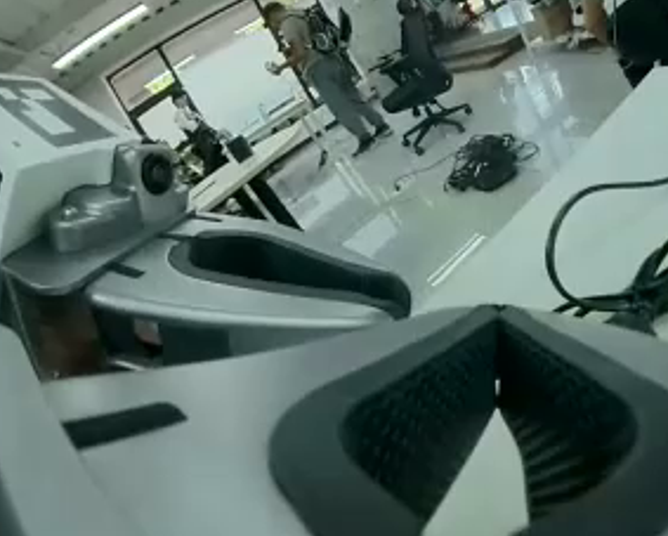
measured depth of the point at <263, 194> = 1.88 m
the point at <239, 60> or the point at <544, 60> farther away = the point at <239, 60>
range the point at <454, 199> to the point at <414, 258> = 0.43 m
the point at <414, 258> range from camera = 1.81 m
the point at <579, 232> observed depth = 0.21 m
distance to the point at <197, 53> minus distance to the point at <454, 199> = 2.98 m
point-to-point distance the point at <544, 60>–the point at <239, 60> = 4.28 m
the point at <263, 194> distance from the point at <197, 53> = 4.34 m
